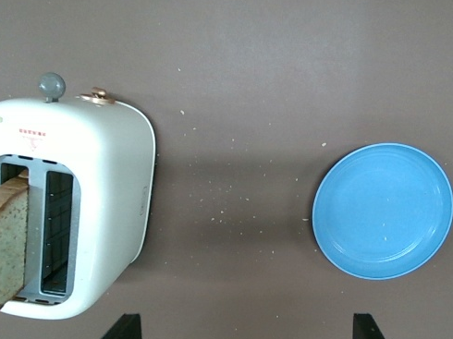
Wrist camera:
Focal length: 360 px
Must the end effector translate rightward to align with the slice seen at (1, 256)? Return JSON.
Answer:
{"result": false}
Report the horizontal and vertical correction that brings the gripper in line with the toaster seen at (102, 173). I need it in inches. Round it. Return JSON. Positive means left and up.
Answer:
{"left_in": 6, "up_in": 2}
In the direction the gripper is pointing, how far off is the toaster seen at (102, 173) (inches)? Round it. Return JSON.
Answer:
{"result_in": 7}
